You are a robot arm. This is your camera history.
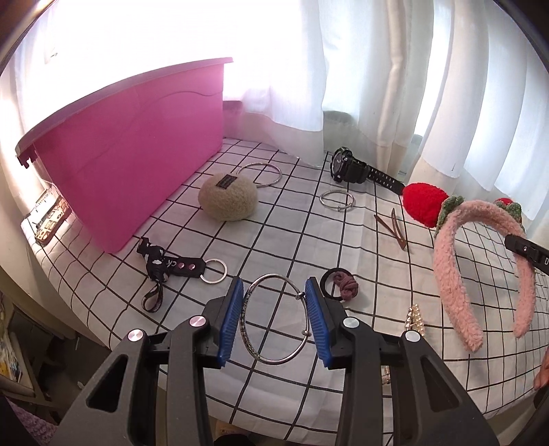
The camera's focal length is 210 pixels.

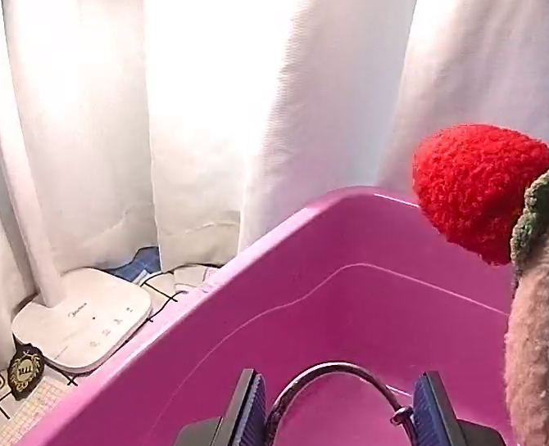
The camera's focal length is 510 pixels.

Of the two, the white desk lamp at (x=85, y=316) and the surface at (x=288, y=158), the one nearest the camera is the surface at (x=288, y=158).
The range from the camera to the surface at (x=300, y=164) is 13.8 in.
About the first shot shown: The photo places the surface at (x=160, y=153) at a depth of 9.1 in.
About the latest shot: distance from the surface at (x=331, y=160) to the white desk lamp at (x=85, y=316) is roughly 12.6 in
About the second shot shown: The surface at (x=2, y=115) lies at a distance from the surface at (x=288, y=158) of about 10.1 in.
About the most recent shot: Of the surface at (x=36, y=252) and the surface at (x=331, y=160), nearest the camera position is the surface at (x=331, y=160).
